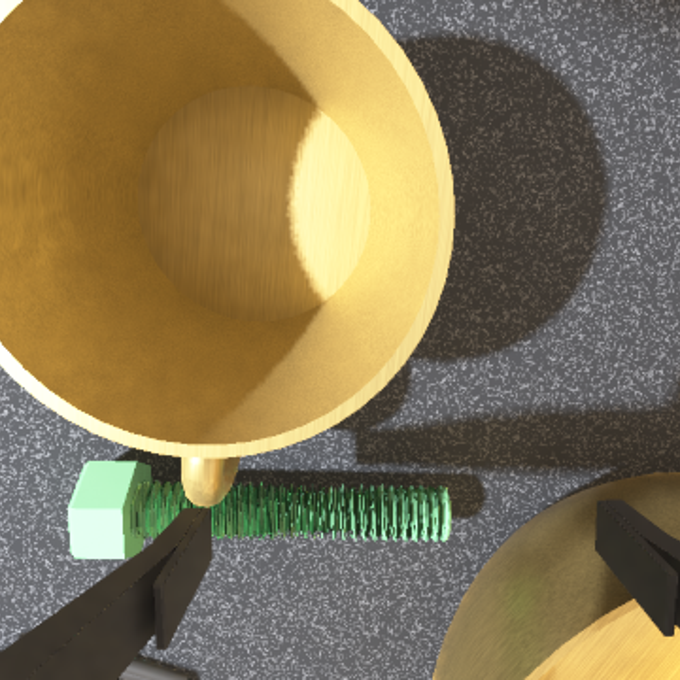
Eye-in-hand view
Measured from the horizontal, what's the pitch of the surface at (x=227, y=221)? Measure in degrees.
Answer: 0°.
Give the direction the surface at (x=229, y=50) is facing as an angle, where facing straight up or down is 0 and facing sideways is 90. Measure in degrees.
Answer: 83°.
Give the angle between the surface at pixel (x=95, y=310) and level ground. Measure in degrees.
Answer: 85°.
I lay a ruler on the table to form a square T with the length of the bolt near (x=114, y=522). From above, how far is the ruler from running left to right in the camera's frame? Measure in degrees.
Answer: 85°.
